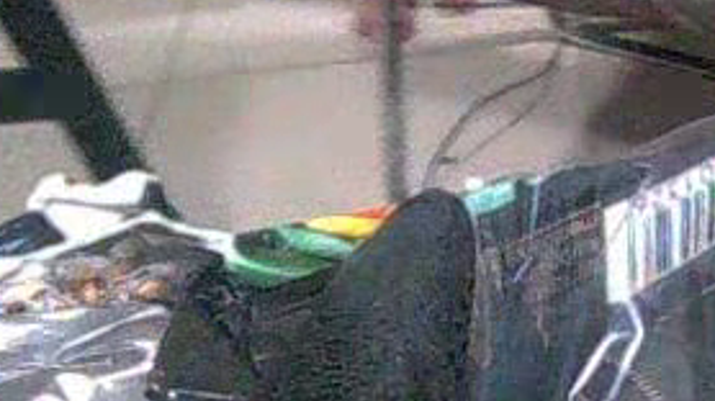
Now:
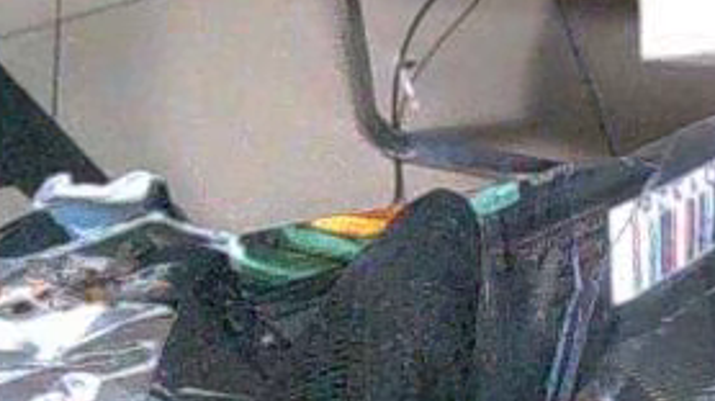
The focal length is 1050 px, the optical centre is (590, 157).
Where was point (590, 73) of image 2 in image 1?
hidden
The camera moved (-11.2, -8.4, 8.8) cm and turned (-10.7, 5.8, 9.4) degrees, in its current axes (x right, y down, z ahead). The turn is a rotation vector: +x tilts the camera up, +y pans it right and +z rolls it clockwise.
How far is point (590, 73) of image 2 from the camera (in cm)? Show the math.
In image 1: hidden, so can't triangulate
Estimated depth: about 103.6 cm
